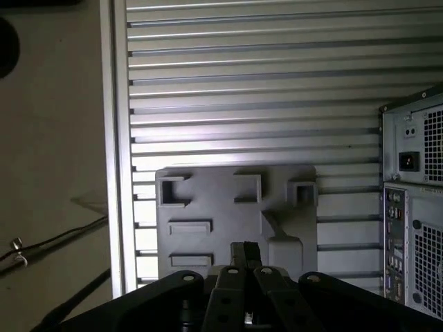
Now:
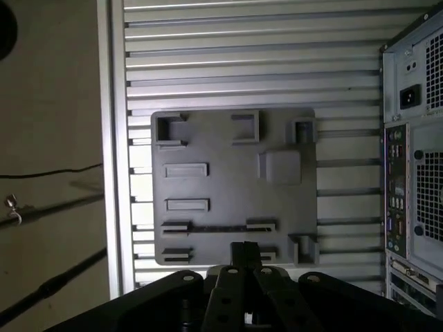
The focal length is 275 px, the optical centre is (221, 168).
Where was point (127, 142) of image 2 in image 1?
[131, 198]
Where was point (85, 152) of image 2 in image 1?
[87, 169]
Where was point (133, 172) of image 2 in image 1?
[138, 226]
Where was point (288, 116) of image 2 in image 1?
[289, 174]
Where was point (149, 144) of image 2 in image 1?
[153, 200]
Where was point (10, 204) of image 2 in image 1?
[16, 247]
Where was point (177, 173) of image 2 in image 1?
[181, 231]
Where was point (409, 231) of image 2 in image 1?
[407, 296]
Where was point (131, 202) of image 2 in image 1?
[136, 255]
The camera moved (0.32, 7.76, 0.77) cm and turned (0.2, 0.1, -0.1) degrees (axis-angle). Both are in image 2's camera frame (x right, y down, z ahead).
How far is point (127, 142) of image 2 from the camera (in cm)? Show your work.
Match in image 1: (131, 198)
Lens distortion: small
Without the rotation = (131, 198) rotated by (-0.2, -0.1, 0.1) degrees = (130, 199)
Disparity in y = 199 - 142 = 57 px
Pixels from centre = 199 - 168 = 31 px
Depth = (focal length * move down - pixels from centre * move ahead) / disparity = (275 * 7.76 - 31 * 0.77) / 57 = (2134 - 23.87) / 57 = 2110.13 / 57 = 37.0 cm
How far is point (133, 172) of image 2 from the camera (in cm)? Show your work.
Match in image 1: (138, 226)
Lens distortion: small
Without the rotation = (138, 226) rotated by (-0.2, -0.1, 0.1) degrees = (137, 227)
Disparity in y = 227 - 172 = 55 px
Pixels from centre = 227 - 168 = 59 px
Depth = (focal length * move down - pixels from centre * move ahead) / disparity = (275 * 7.76 - 59 * 0.77) / 55 = (2134 - 45.43) / 55 = 2088.57 / 55 = 38.0 cm
